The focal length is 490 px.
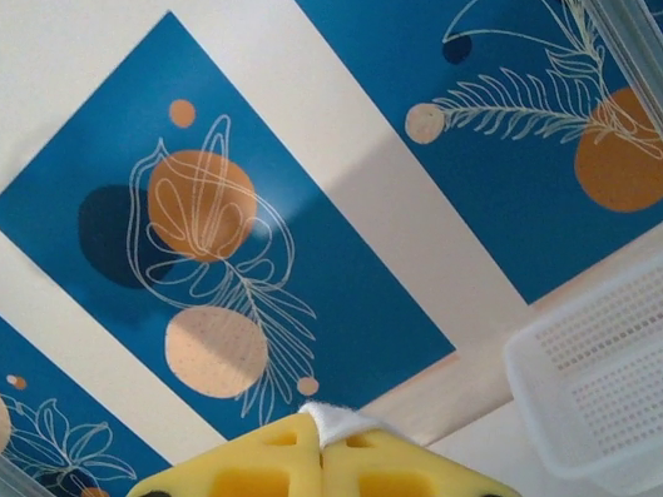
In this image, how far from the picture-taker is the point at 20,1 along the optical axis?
23.75 inches

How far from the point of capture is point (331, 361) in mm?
771

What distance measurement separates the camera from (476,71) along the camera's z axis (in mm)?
613

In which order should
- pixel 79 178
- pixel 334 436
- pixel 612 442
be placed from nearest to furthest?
pixel 334 436 → pixel 612 442 → pixel 79 178

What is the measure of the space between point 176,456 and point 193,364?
205 mm

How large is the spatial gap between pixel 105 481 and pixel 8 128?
645mm

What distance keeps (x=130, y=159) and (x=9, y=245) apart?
0.817ft

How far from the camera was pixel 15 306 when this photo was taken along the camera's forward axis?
30.03 inches

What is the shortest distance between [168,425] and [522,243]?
0.646 metres

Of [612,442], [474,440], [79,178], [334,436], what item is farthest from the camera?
[474,440]

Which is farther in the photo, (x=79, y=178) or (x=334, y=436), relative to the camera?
(x=79, y=178)

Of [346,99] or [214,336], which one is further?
[214,336]

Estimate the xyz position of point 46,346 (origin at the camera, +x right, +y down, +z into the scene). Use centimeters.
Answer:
(-46.8, 16.1, 78.7)

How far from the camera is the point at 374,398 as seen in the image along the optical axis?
2.601 feet

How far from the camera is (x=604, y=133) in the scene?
2.076 ft

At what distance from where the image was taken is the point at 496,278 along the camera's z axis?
2.322 ft

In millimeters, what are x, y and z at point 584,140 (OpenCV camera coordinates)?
(322, -137, 637)

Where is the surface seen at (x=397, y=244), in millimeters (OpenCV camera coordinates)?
(93, -5, 696)

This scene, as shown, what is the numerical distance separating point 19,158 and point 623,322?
0.872m

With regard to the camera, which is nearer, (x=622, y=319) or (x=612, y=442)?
(x=612, y=442)

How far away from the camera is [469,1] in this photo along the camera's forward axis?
58.6 centimetres

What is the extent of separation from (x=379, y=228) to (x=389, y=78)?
19.7cm

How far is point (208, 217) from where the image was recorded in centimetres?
69.4
